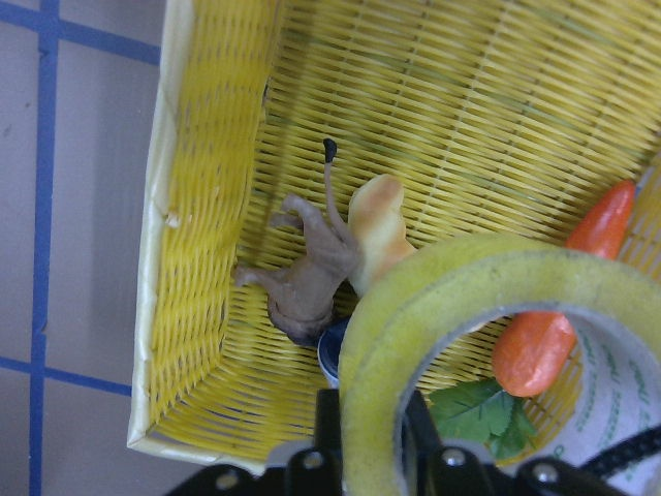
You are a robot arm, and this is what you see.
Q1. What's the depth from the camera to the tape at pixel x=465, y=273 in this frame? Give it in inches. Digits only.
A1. 5.4

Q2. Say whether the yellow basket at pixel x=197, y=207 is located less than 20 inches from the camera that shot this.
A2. Yes.

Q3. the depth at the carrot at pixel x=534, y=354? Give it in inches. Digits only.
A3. 11.2

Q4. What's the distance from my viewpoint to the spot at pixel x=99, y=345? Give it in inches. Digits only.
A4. 13.4

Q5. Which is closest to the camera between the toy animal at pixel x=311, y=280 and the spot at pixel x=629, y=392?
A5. spot at pixel x=629, y=392

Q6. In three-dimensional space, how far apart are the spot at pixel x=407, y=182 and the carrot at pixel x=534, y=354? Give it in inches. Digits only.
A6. 5.0

